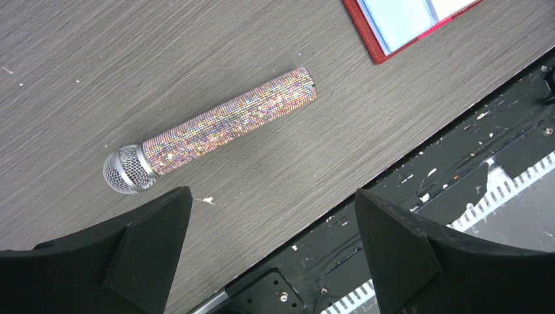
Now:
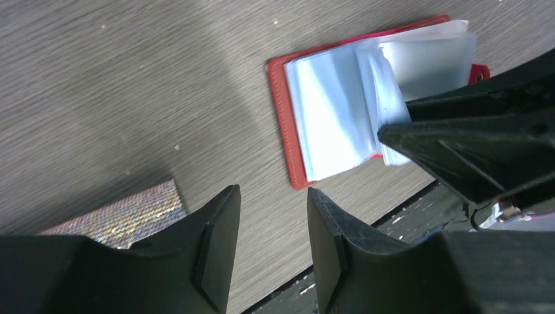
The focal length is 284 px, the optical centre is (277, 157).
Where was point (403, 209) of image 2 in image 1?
[485, 105]
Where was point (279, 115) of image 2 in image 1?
[359, 26]
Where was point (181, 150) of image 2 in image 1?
[302, 55]
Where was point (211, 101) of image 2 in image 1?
[317, 23]
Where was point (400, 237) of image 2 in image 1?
[490, 135]
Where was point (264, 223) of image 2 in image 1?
[361, 110]
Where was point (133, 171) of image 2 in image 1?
[276, 69]
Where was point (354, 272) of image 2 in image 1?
on the gripper
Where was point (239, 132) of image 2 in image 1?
[336, 41]
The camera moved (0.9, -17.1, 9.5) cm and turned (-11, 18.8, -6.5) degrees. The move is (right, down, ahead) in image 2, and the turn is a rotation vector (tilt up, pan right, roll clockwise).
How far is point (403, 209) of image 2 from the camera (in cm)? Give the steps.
Same point in image 1: (485, 105)
Lens distortion: small
Corrected for the turn = (485, 105) rotated by (11, -18.8, 6.5) degrees = (378, 76)
Shift in y = 76 − 209 = -133 px
Pixels from centre = 76 − 157 = -81 px
Depth = (focal length × move down − pixels from centre × move ahead) ÷ shift = (284 × (-17.1) − (-81) × 9.5) ÷ (-133) = (-4856.4 − (-769.5)) ÷ (-133) = -4086.9 ÷ (-133) = 30.7 cm
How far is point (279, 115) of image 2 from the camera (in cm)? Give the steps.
Same point in image 1: (359, 26)
Lens distortion: small
Corrected for the turn = (359, 26) rotated by (11, -18.8, 6.5) degrees = (285, -33)
Shift in y = -33 − 115 = -148 px
Pixels from centre = -33 − 157 = -190 px
Depth = (focal length × move down − pixels from centre × move ahead) ÷ shift = (284 × (-17.1) − (-190) × 9.5) ÷ (-148) = (-4856.4 − (-1805)) ÷ (-148) = -3051.4 ÷ (-148) = 20.6 cm
